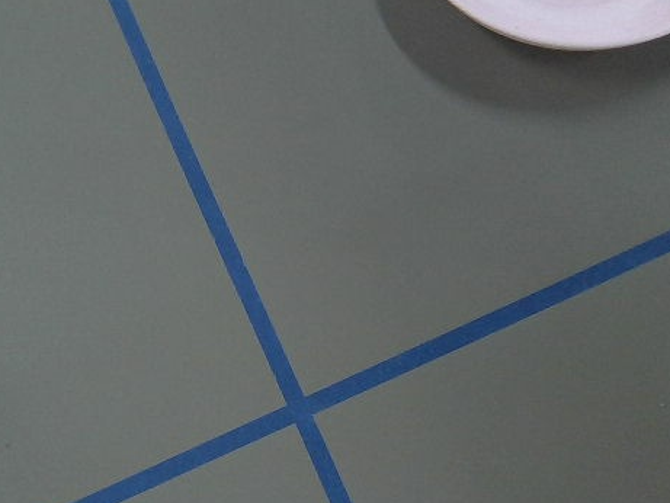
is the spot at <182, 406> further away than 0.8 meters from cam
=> No
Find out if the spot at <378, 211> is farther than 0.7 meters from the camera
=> No
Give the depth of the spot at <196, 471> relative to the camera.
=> 0.345 meters
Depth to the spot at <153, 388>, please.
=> 0.354 meters
